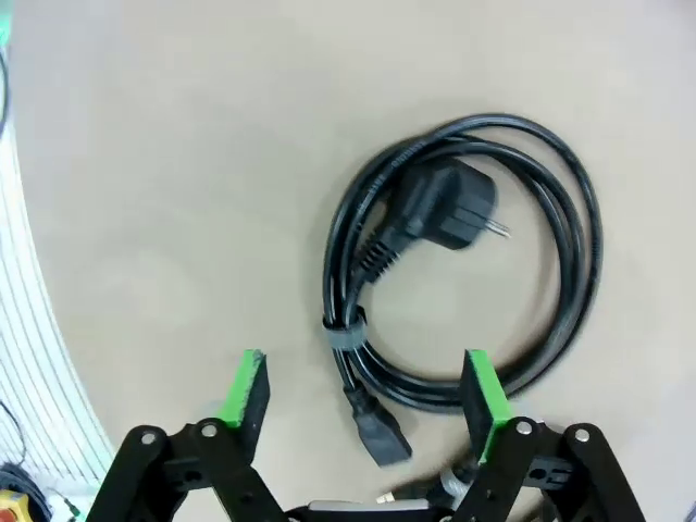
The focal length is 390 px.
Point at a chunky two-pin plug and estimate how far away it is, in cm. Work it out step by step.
Position in the image: (440, 203)
Endpoints: (375, 229), (494, 189)
Apparent size = √((494 - 375)² + (229 - 189)²) = 126 px
Actual size ≈ 5.4 cm
Depth = focal length × actual size / apparent size = 390 × 5.4 / 126 = 16.7 cm
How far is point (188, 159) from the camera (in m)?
0.177
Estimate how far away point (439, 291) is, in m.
0.199
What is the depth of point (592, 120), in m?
0.170
